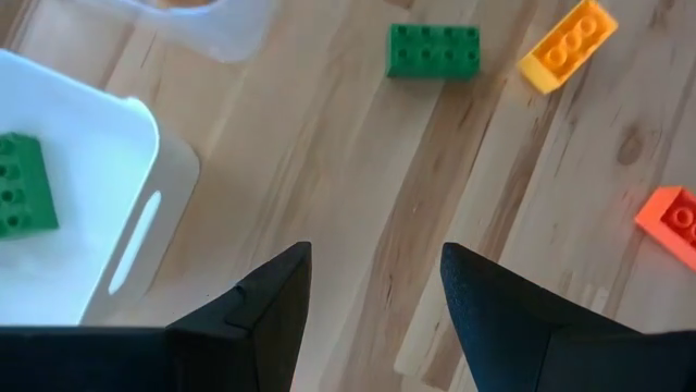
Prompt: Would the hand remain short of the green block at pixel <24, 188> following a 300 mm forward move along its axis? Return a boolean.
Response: False

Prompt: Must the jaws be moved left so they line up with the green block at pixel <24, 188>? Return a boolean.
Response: True

